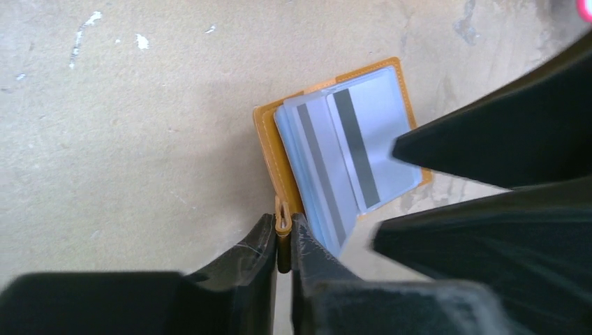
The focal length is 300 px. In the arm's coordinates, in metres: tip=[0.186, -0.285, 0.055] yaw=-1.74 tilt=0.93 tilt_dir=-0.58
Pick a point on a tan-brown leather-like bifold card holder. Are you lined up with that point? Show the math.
Tan-brown leather-like bifold card holder: pixel (288, 202)
Spot straight below the gripper: (254, 210)
Gap right in the picture ~ 0.000 m
Gap up in the picture ~ 0.009 m
Picture right, in the arm's axes = (cos(yaw), sin(yaw)) = (cos(-1.74), sin(-1.74)) = (-0.168, -0.986)
Picture up, in the arm's axes = (-sin(yaw), cos(yaw)) = (0.986, -0.168)
Move = gap right * picture right + gap up * picture up = 0.000 * (-0.168, -0.986) + 0.009 * (0.986, -0.168) = (0.009, -0.002) m
New position = tip + move = (0.186, -0.285) + (0.009, -0.002) = (0.195, -0.287) m
Distance to move = sqrt(0.009**2 + (-0.002)**2) = 0.009 m
Lined up (within 0.02 m)? 0.009 < 0.02, so yes
